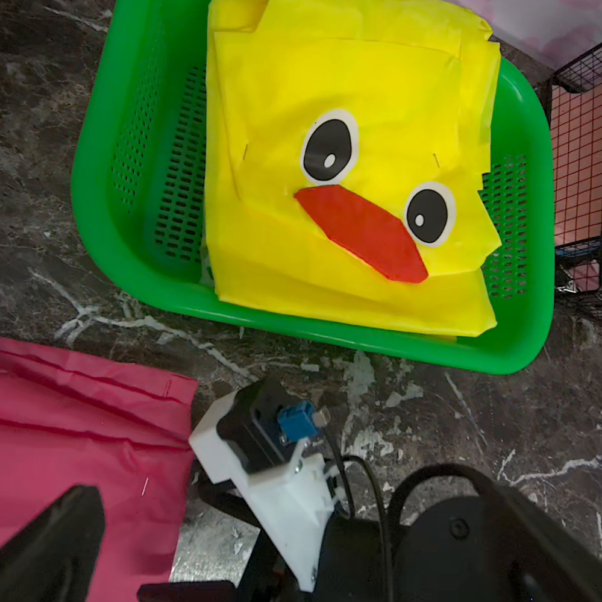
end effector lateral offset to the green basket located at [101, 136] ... left: 10.7 centimetres
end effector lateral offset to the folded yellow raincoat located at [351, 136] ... right: 4.6 centimetres
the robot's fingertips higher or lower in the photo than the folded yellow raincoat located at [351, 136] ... lower
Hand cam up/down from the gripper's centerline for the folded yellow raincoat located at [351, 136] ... up
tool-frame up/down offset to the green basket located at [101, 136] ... up: 5.1 centimetres
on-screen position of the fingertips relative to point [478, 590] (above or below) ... above
